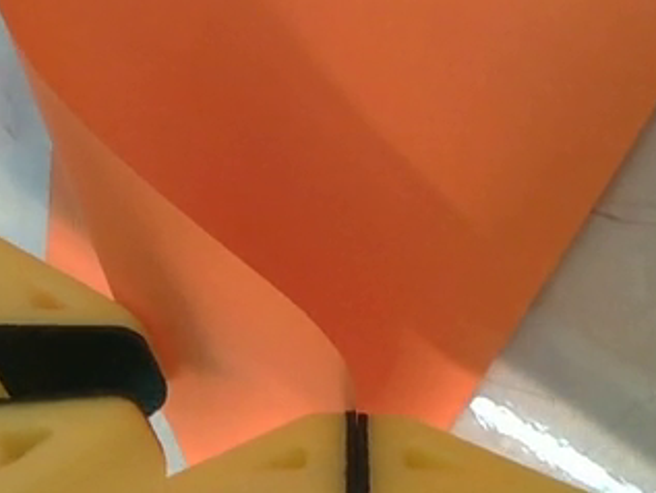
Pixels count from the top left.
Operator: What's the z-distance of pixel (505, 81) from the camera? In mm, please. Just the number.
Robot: 84
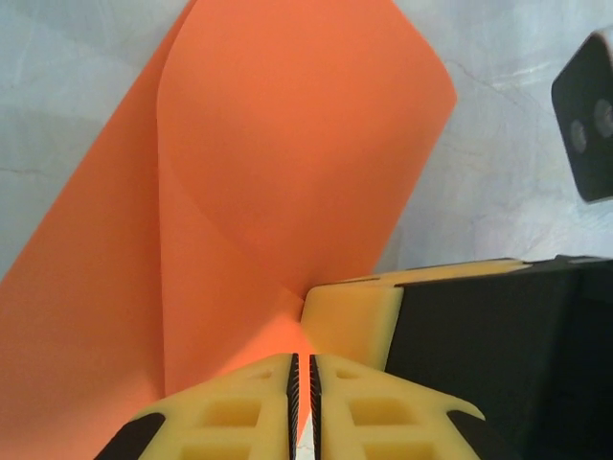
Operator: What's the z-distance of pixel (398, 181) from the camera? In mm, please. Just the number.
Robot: 139
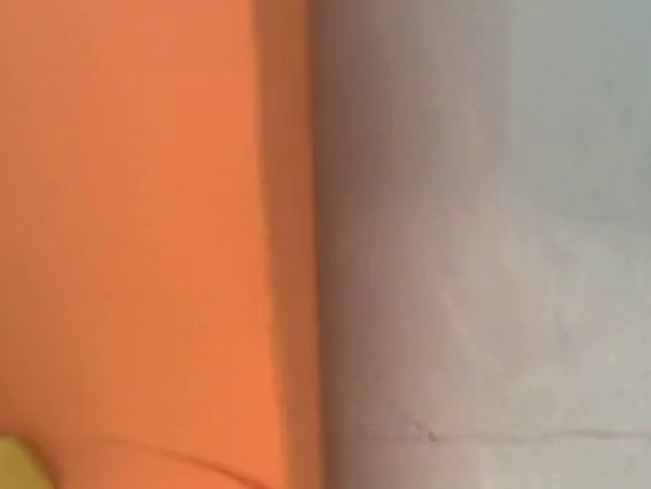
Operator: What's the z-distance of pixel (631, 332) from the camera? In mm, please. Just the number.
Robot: 136
